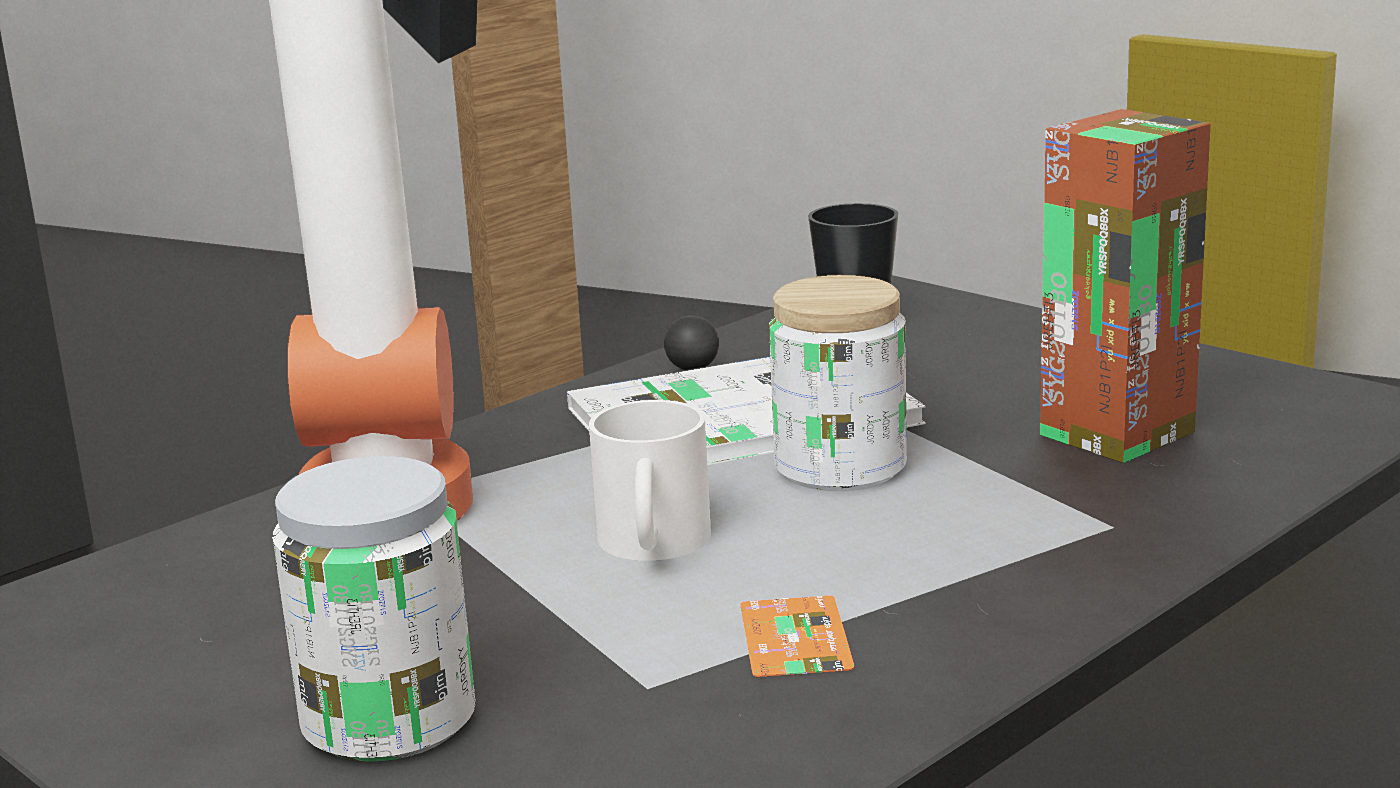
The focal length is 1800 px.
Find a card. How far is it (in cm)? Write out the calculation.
Pixel: (795, 636)
Edges: (746, 639), (844, 632)
Size in the image = √((844 - 746)² + (639 - 632)²) = 98 px
Real size ≈ 5.4 cm
Distance = focal length × real size / size in the image = 1800 × 5.4 / 98 = 99.2 cm
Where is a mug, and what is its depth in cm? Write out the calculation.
Pixel: (650, 479)
Edges: (593, 484), (707, 476)
Size in the image = √((707 - 593)² + (484 - 476)²) = 114 px
Real size ≈ 6.9 cm
Distance = focal length × real size / size in the image = 1800 × 6.9 / 114 = 108.9 cm
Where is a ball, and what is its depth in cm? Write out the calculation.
Pixel: (691, 343)
Edges: (664, 343), (718, 343)
Size in the image = 718 - 664 = 54 px
Real size ≈ 4.1 cm
Distance = focal length × real size / size in the image = 1800 × 4.1 / 54 = 136.7 cm
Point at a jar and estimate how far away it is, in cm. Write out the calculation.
Pixel: (838, 382)
Edges: (837, 275), (838, 490)
Size in the image = √((838 - 837)² + (490 - 275)²) = 215 px
Real size ≈ 14.1 cm
Distance = focal length × real size / size in the image = 1800 × 14.1 / 215 = 118.0 cm
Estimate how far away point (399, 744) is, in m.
0.88
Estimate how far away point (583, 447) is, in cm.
126.2
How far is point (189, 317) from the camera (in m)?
4.08
